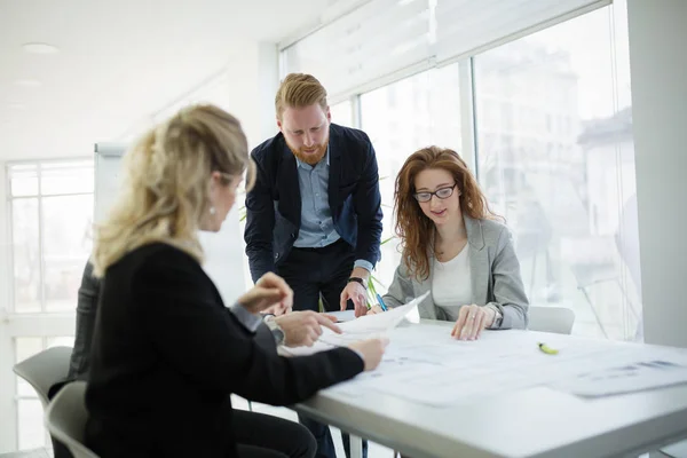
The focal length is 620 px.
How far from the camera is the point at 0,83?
21.0ft

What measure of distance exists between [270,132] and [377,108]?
1.17m

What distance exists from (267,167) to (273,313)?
769 millimetres

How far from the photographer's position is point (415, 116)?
14.3 ft

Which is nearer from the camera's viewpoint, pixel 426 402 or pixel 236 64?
pixel 426 402

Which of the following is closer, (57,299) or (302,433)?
(302,433)

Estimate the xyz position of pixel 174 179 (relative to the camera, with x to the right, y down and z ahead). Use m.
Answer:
(-0.30, -0.09, 1.09)

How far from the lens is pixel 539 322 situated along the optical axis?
2.14m

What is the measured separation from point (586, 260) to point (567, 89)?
0.89 metres

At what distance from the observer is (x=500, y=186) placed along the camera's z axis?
369 cm

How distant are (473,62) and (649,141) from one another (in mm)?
1542

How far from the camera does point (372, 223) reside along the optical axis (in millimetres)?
2643

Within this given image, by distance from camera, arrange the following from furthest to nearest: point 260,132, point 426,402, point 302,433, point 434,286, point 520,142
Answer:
point 260,132
point 520,142
point 434,286
point 302,433
point 426,402

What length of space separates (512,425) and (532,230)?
8.97 ft

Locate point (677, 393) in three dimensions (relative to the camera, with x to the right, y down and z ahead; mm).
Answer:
(569, 280, 1062)

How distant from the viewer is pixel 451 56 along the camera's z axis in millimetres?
3762

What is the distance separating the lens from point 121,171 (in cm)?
118

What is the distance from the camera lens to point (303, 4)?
4.68 meters

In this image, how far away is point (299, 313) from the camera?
5.12 ft

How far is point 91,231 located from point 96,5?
152 inches

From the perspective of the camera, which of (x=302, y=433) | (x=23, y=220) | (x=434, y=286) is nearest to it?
(x=302, y=433)

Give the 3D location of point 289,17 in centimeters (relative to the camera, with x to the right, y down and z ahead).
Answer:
(-43, -169, 498)

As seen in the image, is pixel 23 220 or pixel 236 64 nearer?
pixel 236 64
